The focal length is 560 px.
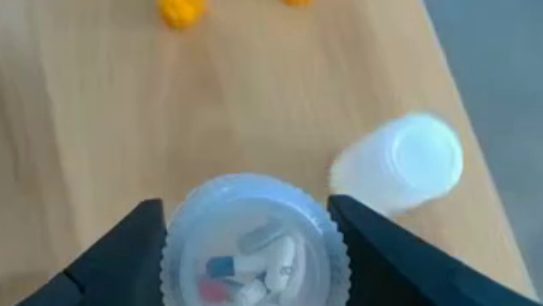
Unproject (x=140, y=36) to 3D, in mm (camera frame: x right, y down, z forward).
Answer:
(-64, -56, 261)

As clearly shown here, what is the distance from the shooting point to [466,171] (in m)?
0.288

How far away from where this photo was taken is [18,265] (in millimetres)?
359

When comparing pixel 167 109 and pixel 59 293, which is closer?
pixel 59 293

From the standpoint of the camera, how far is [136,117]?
0.823ft

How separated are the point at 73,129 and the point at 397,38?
0.170 meters

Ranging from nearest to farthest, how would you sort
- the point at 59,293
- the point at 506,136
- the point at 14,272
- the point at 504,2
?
1. the point at 59,293
2. the point at 14,272
3. the point at 506,136
4. the point at 504,2

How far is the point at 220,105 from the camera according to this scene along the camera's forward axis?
26.5 centimetres

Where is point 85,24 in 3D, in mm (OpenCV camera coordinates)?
(-89, -61, 254)

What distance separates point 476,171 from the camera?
11.40 inches

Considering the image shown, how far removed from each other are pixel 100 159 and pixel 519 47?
1514mm

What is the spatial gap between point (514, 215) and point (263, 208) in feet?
4.768

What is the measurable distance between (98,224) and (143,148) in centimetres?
3.9

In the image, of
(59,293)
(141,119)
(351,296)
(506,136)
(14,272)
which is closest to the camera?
(59,293)

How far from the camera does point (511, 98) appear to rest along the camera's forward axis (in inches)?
59.04

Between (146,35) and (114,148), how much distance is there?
0.059 metres

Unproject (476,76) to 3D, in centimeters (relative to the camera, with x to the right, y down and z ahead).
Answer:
(51.6, -19.8, 149.1)

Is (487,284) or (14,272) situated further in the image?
(14,272)

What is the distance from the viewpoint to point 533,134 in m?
1.490

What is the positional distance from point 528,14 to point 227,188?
5.493 ft

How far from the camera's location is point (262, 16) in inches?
11.04

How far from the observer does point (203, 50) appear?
0.880 feet

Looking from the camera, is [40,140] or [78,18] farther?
[40,140]
